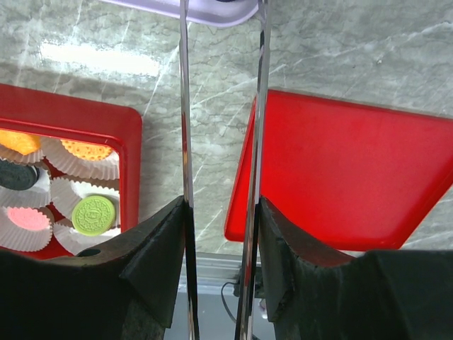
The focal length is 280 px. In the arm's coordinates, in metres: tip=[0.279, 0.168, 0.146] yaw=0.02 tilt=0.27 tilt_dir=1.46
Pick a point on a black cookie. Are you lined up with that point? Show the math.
Black cookie: at (16, 177)
Where the gripper would land: (222, 105)
Offset right in the picture ≈ -0.210 m
Offset up in the picture ≈ -0.067 m
Picture right, in the arm's axes = (cos(yaw), sin(yaw)) = (cos(0.02), sin(0.02)) = (1.000, 0.020)
Picture up, in the arm's axes = (-sin(yaw), cos(yaw)) = (-0.020, 1.000)
Move = offset right * picture right + offset up * picture up = -0.210 * (1.000, 0.020) + (-0.067) * (-0.020, 1.000) = (-0.209, -0.071) m
Target = tip + move = (0.279, 0.168) + (-0.209, -0.071) = (0.070, 0.097) m
Distance to move = sqrt((-0.209)^2 + (-0.071)^2) = 0.221 m
Lined up (within 0.02 m)? 0.221 >= 0.02, so no
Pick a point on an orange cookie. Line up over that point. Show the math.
Orange cookie: at (87, 151)
Where the gripper would land: (222, 105)
Offset right in the picture ≈ -0.131 m
Offset up in the picture ≈ -0.039 m
Picture right, in the arm's axes = (cos(yaw), sin(yaw)) = (cos(0.02), sin(0.02)) = (1.000, 0.020)
Picture up, in the arm's axes = (-sin(yaw), cos(yaw)) = (-0.020, 1.000)
Move = offset right * picture right + offset up * picture up = -0.131 * (1.000, 0.020) + (-0.039) * (-0.020, 1.000) = (-0.130, -0.042) m
Target = tip + move = (0.279, 0.168) + (-0.130, -0.042) = (0.149, 0.126) m
Distance to move = sqrt((-0.130)^2 + (-0.042)^2) = 0.137 m
Lined up to begin with (within 0.02 m)? 0.137 >= 0.02, so no
